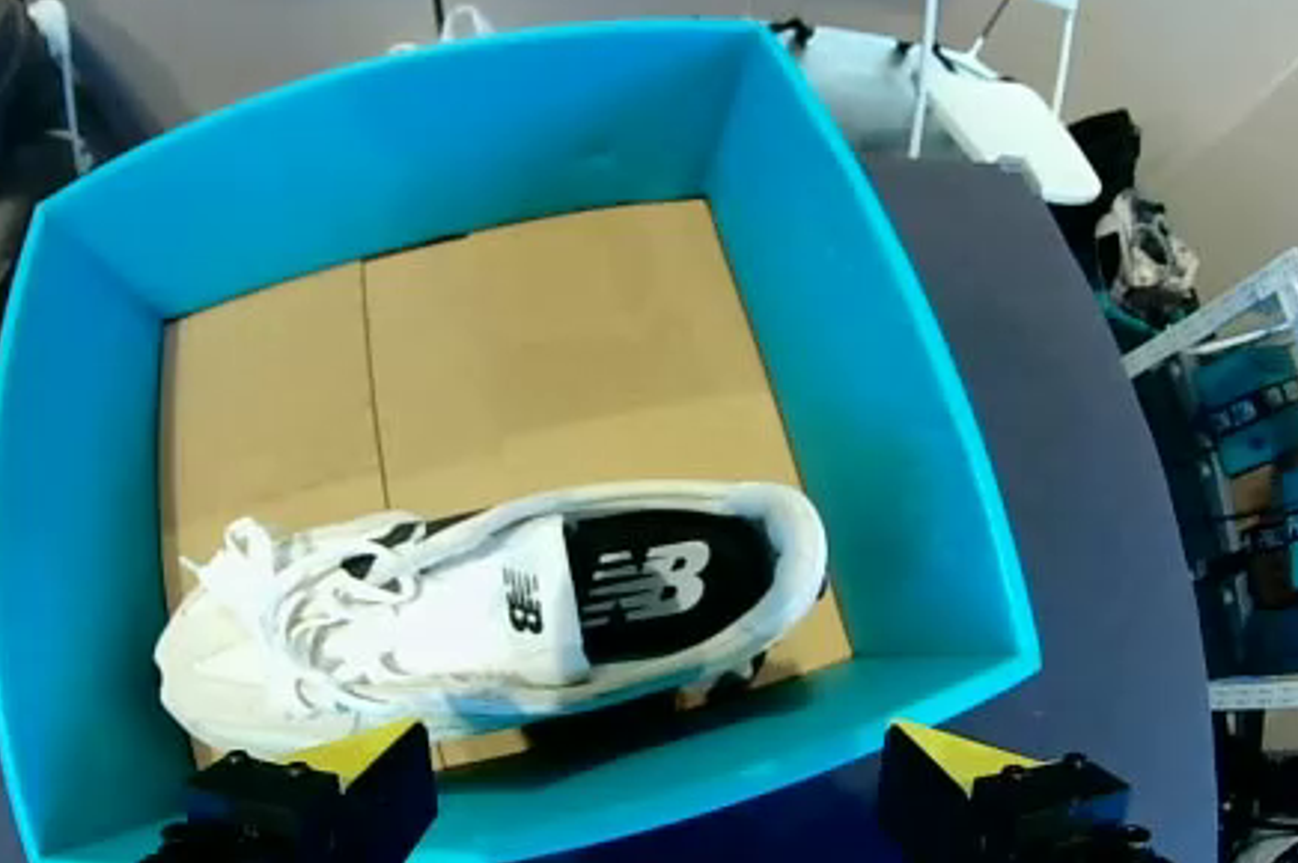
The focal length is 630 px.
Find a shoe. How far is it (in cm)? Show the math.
Position in the image: (567, 602)
Edge pixels: (481, 512), (502, 726)
Size in pixels = sqrt((502 - 481)^2 + (726 - 512)^2) = 215 px
Real size: about 6.8 cm
Distance = focal length * real size / size in pixels = 630 * 6.8 / 215 = 19.9 cm
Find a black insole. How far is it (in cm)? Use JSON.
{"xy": [665, 575], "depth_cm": 25.8}
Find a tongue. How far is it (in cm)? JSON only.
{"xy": [492, 617], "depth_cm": 19.0}
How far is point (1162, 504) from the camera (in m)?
0.371
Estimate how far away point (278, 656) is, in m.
0.193
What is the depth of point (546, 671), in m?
0.187
